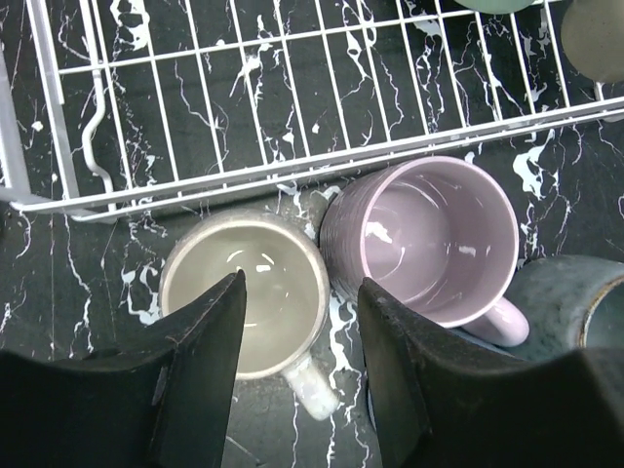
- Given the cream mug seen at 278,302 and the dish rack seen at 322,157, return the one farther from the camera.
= cream mug
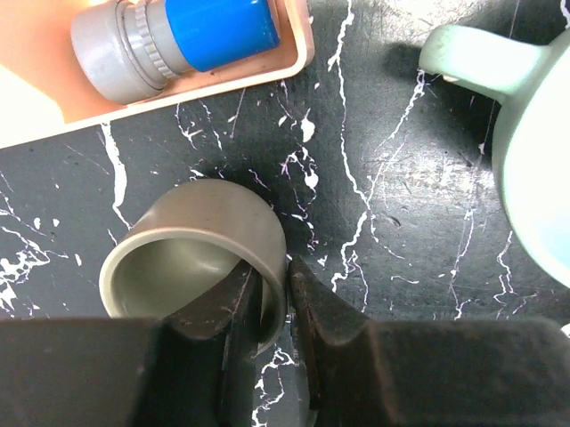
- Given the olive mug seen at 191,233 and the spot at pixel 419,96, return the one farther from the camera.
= spot at pixel 419,96
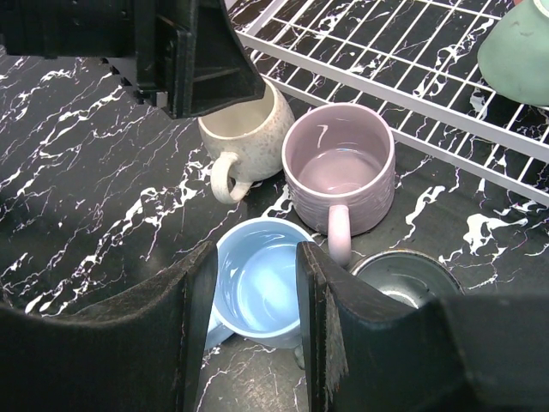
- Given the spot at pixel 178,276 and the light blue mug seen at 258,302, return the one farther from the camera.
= light blue mug seen at 258,302
